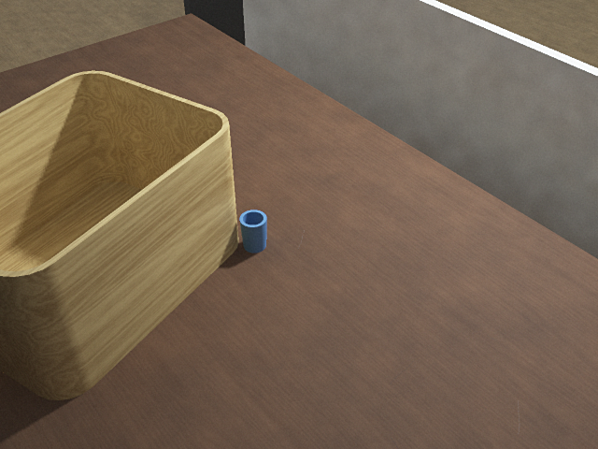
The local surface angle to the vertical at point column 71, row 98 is 0°.
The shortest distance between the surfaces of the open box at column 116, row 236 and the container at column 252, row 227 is 0.6 cm.
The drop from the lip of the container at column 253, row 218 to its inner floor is 4.7 cm.
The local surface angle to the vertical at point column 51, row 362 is 0°.
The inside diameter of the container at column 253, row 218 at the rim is 2.9 cm.
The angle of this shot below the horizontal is 40°.
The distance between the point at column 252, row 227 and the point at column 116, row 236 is 24.3 cm.
